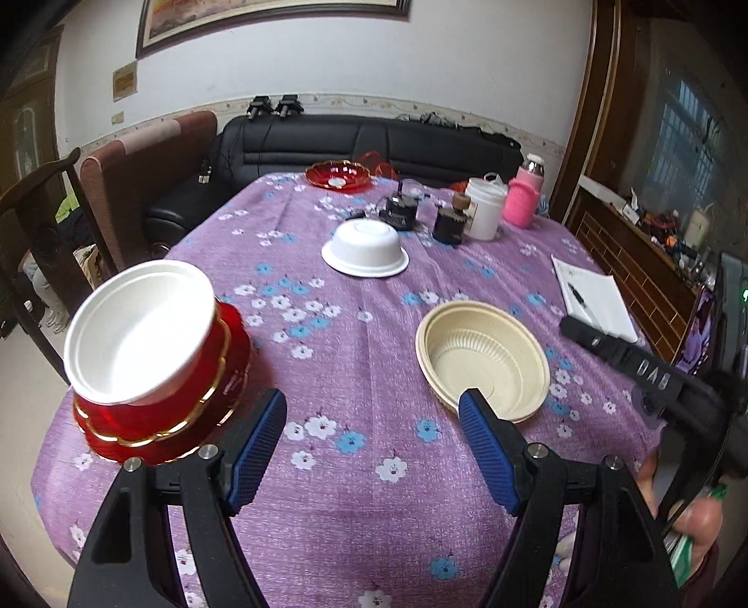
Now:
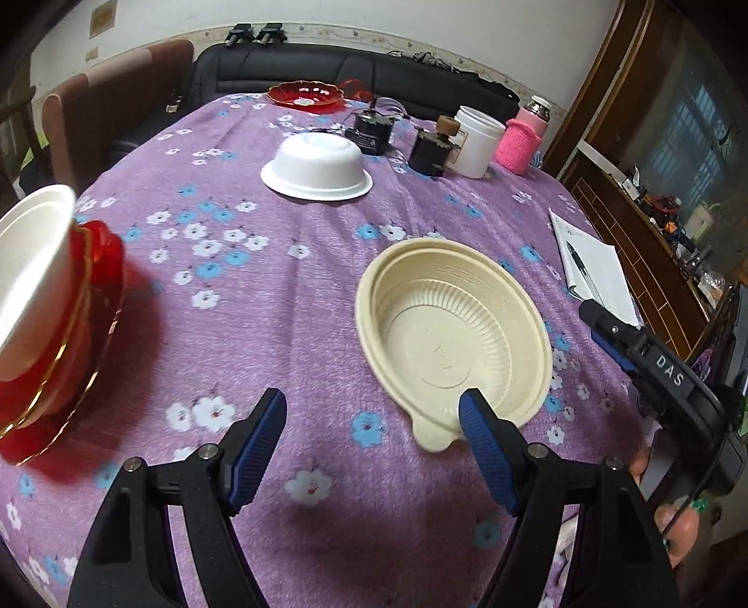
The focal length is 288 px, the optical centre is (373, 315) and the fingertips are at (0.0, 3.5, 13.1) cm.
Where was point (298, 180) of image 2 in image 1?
[353, 261]
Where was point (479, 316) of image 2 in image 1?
[497, 352]
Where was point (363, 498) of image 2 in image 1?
[428, 475]
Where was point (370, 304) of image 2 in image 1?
[425, 348]
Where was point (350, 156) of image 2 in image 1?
[391, 240]
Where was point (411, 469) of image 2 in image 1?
[459, 452]
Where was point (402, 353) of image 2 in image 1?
[446, 380]
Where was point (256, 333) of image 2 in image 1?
[345, 373]
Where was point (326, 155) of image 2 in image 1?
[373, 241]
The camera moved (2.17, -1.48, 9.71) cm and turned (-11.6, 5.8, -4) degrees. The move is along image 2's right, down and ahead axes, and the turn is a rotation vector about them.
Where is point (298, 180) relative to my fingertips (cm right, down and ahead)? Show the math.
Match in image 1: (353, 261)
Lens distortion: too large to triangulate
Estimated depth ~ 26.6 cm
Right of the camera ~ -7.7 cm
Down from the camera ~ -13.9 cm
Offset = (right, down, depth) - fingertips = (-7.7, -13.9, 26.6) - (0.0, 3.5, 13.1) = (-7.7, -17.4, 13.5) cm
Would closing now pinch that exact spot? no
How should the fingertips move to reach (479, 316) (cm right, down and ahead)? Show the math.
Match in image 1: (497, 352)
Lens distortion: too large to triangulate
Estimated depth ~ 23.0 cm
Right of the camera ~ 8.9 cm
Down from the camera ~ 0.1 cm
Offset = (right, down, depth) - fingertips = (8.9, 0.1, 23.0) - (0.0, 3.5, 13.1) = (8.9, -3.4, 9.9) cm
Would closing now pinch that exact spot? no
